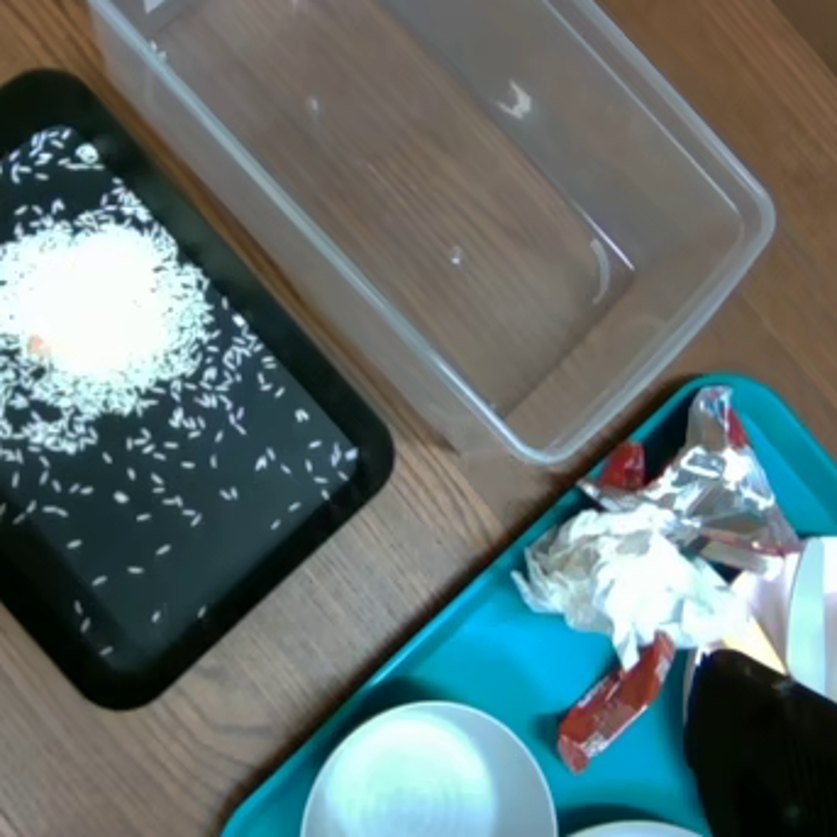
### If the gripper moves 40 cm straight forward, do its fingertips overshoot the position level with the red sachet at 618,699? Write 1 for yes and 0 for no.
1

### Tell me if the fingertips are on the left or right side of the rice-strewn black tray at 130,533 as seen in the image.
right

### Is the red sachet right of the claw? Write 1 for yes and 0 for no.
1

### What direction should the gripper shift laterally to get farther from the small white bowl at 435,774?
left

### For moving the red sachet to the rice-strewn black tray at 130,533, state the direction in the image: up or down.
up

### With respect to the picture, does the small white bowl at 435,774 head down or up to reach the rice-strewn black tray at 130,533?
up

